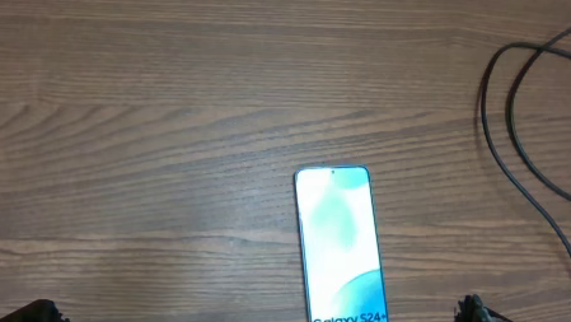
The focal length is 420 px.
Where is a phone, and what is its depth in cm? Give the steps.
Position in the image: (346, 299)
Opposite edges: (303, 254), (377, 247)
Apparent size = √((377 − 303)² + (254 − 247)²) = 74 px
Actual size ≈ 7.3 cm
Distance from the camera = focal length × actual size ÷ apparent size = 420 × 7.3 ÷ 74 = 41.4 cm
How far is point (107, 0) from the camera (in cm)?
41.0
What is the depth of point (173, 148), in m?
0.390
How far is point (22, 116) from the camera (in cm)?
37.3
